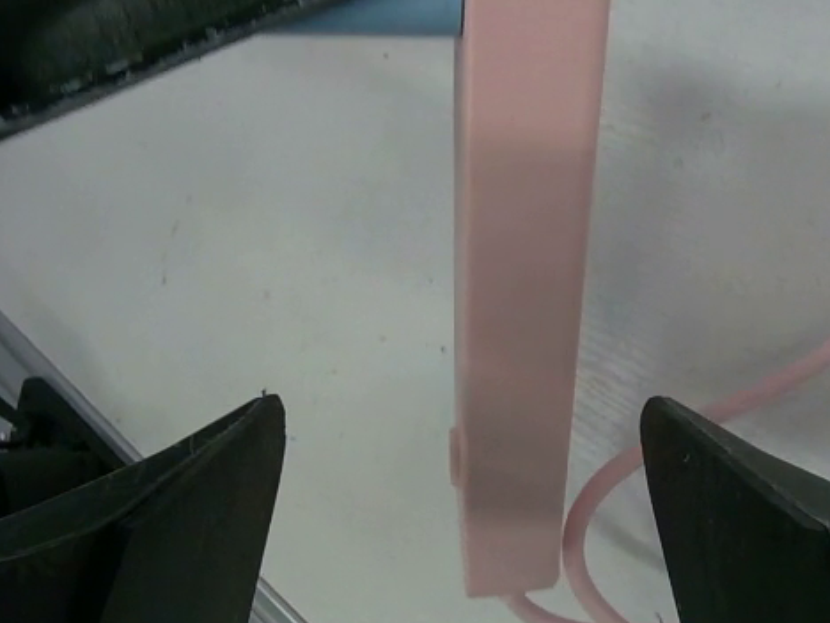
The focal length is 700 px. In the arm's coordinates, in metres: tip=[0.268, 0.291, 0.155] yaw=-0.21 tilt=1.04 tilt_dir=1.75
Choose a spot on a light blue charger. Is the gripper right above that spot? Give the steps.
Light blue charger: pixel (424, 4)
Going straight down, the gripper lands at: (481, 412)
Offset right in the picture ≈ 0.013 m (measured parallel to the ground, though from here the point appears left of the landing spot)
Offset up in the picture ≈ 0.073 m
Picture right, in the arm's axes = (cos(yaw), sin(yaw)) = (cos(-0.21), sin(-0.21)) = (0.978, -0.208)
Picture up, in the arm's axes = (-sin(yaw), cos(yaw)) = (0.208, 0.978)
Move = offset right × picture right + offset up × picture up = 0.013 × (0.978, -0.208) + 0.073 × (0.208, 0.978) = (0.028, 0.069) m
Target = tip + move = (0.268, 0.291) + (0.028, 0.069) = (0.296, 0.360) m
Distance to move = √(0.028² + 0.069²) = 0.074 m
Lined up (within 0.02 m)? 0.074 ≥ 0.02, so no
